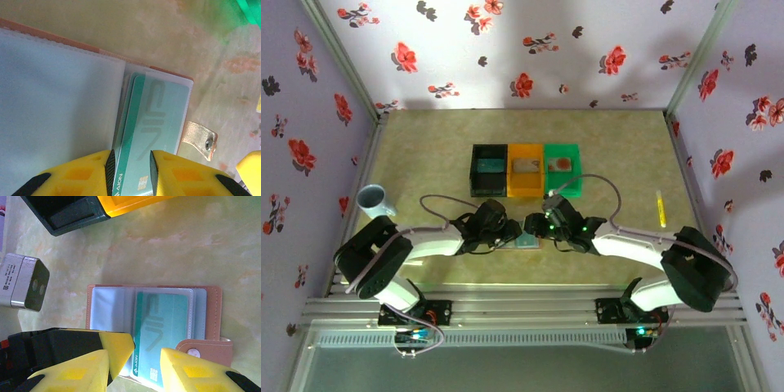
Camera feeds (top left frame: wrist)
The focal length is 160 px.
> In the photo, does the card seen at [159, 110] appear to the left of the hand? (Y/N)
N
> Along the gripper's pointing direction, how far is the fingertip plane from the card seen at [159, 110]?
The card seen at [159, 110]: 2.7 centimeters.
